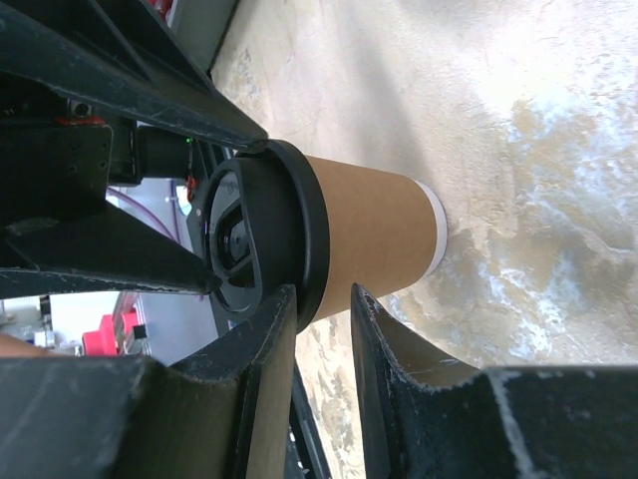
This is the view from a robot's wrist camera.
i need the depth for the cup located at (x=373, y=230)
16 cm.
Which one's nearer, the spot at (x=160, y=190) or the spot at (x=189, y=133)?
The spot at (x=189, y=133).
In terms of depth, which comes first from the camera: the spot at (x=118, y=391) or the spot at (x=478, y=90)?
The spot at (x=118, y=391).
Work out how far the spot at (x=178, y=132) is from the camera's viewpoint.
13 cm.
